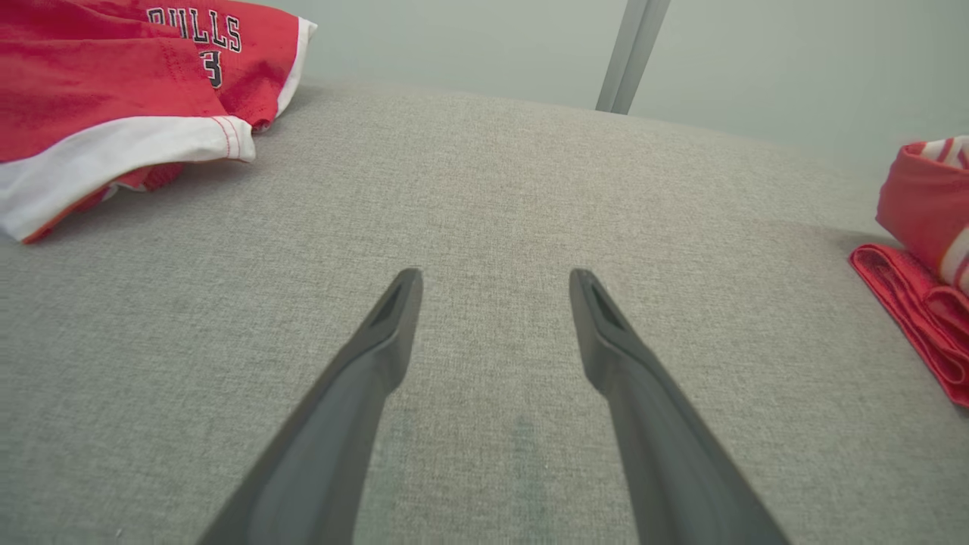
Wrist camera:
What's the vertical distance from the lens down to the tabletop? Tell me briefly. It's 152 mm up.
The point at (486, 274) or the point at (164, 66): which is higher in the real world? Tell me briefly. It's the point at (164, 66).
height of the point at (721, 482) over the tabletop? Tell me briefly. It's 93 mm up.
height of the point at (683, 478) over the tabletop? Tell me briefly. Its height is 90 mm.
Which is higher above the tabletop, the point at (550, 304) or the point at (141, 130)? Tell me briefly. It's the point at (141, 130).
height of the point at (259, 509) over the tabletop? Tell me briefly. Its height is 88 mm.
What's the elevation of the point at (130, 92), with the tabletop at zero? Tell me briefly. Its height is 45 mm.
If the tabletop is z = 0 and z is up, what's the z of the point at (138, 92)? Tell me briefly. Its height is 44 mm.
